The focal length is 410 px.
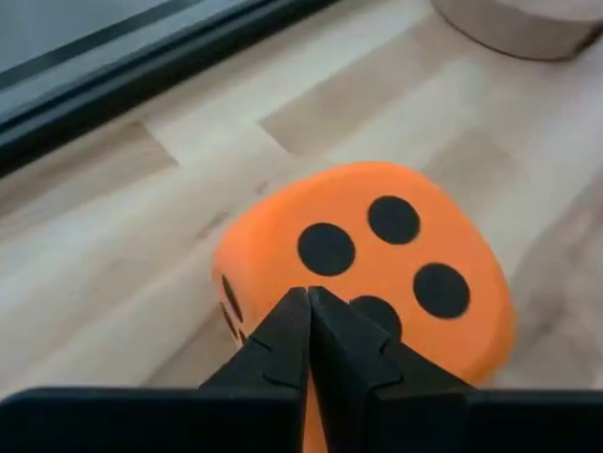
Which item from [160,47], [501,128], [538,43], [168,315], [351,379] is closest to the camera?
[351,379]

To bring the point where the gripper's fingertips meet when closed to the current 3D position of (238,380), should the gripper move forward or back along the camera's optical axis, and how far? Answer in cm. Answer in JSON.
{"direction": "back", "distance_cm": 5.1}

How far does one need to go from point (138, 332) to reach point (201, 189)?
0.081 meters

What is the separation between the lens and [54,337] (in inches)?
6.71

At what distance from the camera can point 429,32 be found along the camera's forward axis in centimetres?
31.4

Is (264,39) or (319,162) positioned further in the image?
(264,39)

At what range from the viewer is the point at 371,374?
64 millimetres

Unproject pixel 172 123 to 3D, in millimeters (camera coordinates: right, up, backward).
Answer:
(-76, 60, -235)

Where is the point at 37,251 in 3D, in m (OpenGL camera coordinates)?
(-0.128, -0.012, -0.187)

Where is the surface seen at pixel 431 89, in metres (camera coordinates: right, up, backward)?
(0.088, 0.093, -0.283)

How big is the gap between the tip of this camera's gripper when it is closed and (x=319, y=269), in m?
0.023

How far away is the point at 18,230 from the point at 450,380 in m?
0.208

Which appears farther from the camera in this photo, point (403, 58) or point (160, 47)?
point (403, 58)

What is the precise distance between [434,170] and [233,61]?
0.147 meters

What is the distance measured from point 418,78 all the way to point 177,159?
0.573ft

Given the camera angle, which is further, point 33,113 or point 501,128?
point 501,128

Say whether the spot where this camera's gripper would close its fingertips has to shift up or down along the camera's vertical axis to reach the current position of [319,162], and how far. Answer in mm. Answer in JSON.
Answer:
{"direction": "up", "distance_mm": 57}

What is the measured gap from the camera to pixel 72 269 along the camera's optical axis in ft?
0.609

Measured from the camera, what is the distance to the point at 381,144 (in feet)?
0.831

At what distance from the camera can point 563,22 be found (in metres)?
0.294

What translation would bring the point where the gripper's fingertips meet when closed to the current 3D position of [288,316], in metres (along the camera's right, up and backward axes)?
(-0.005, 0.001, 0.025)

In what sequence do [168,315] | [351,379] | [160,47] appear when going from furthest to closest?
[160,47] → [168,315] → [351,379]

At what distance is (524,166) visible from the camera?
26.3 centimetres

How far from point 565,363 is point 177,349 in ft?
0.609

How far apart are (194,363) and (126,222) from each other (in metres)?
0.080

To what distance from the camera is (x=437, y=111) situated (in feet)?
0.900

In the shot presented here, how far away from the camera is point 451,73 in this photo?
0.966 ft
